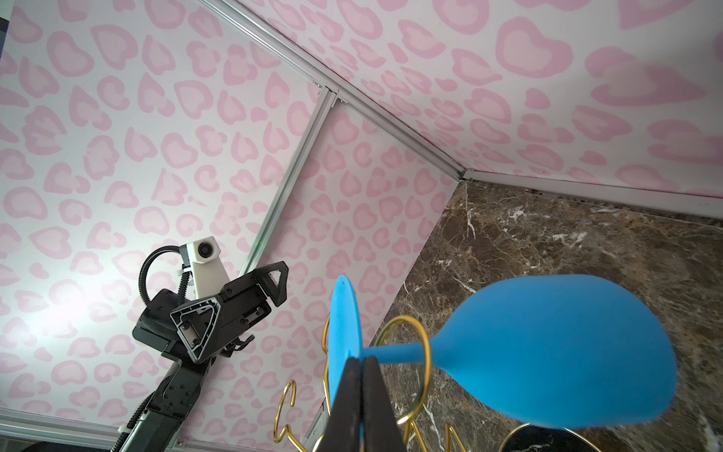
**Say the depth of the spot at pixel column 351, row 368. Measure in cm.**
About 8.4 cm.

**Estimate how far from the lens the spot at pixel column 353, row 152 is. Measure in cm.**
About 65.5 cm.

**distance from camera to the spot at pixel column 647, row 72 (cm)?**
About 20.3 cm.

